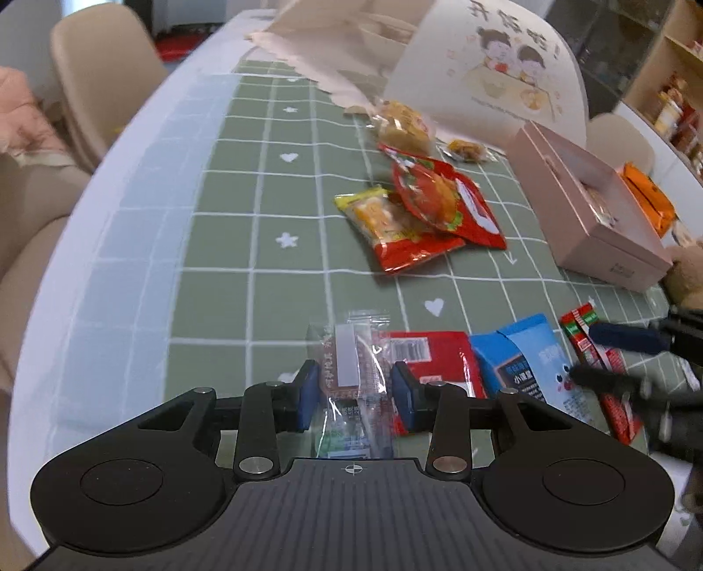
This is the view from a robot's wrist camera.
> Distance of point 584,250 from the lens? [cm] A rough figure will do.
The camera is 26 centimeters from point 584,250.
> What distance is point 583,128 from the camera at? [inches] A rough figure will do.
Somewhere near 15 inches.
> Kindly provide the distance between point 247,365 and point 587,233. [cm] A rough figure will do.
30 centimeters or so.
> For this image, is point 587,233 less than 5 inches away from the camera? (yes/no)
no
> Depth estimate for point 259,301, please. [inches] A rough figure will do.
About 7 inches.
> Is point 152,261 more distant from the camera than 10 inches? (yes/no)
no
